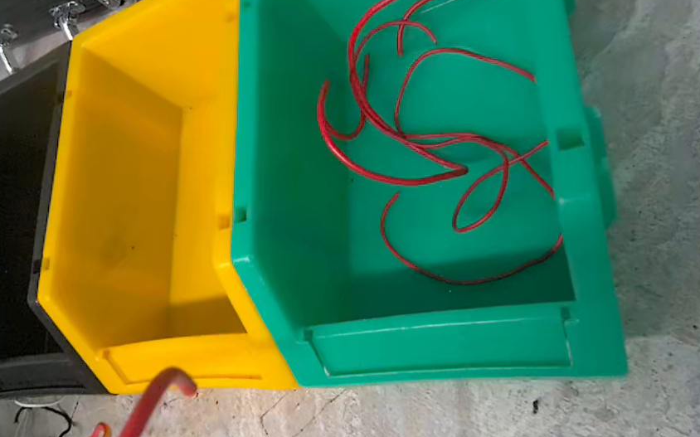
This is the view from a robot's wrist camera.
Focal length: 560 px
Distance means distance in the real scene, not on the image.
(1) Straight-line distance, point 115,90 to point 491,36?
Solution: 7.9 in
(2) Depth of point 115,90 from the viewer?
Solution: 12.1 in
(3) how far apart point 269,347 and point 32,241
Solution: 9.6 in
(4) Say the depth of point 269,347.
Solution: 8.8 in
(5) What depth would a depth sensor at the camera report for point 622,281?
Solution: 8.5 in
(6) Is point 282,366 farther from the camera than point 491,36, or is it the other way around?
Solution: Point 491,36
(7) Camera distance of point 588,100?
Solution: 9.4 in
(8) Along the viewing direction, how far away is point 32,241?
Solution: 14.6 in
